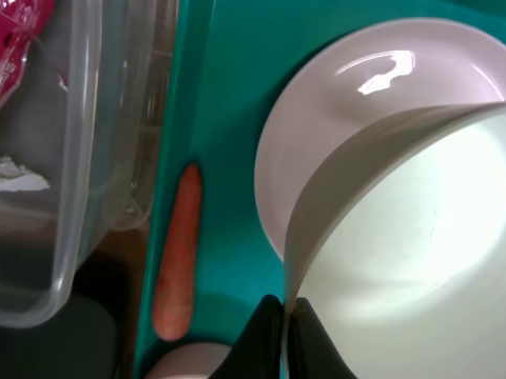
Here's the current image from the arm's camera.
Query: The orange carrot @ [173, 296] less wide than 52 mm?
Result: yes
